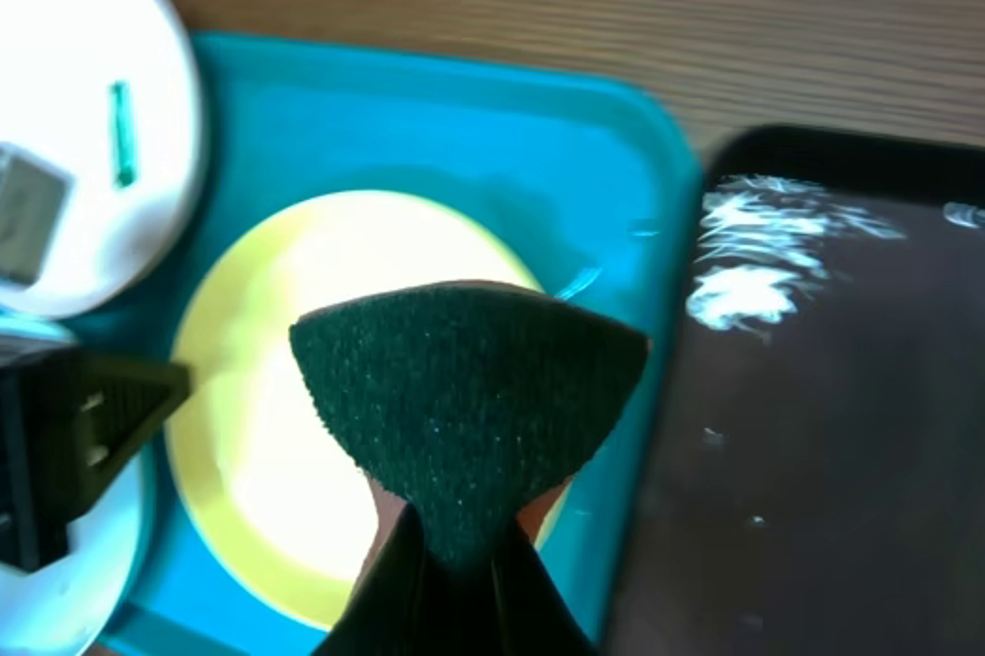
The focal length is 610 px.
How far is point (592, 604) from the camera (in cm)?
23.6
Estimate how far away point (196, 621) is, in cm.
29.7
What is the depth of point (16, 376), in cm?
17.4
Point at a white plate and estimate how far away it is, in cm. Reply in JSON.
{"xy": [32, 42], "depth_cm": 32.7}
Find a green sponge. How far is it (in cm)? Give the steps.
Pixel: (471, 376)
Edge pixels: (389, 295), (567, 476)
Size in pixels = sqrt((567 - 389)^2 + (476 - 295)^2) = 254 px
Actual size ≈ 3.4 cm
Depth = focal length * actual size / size in pixels = 610 * 3.4 / 254 = 8.2 cm
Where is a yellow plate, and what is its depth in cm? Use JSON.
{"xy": [270, 483], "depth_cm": 28.7}
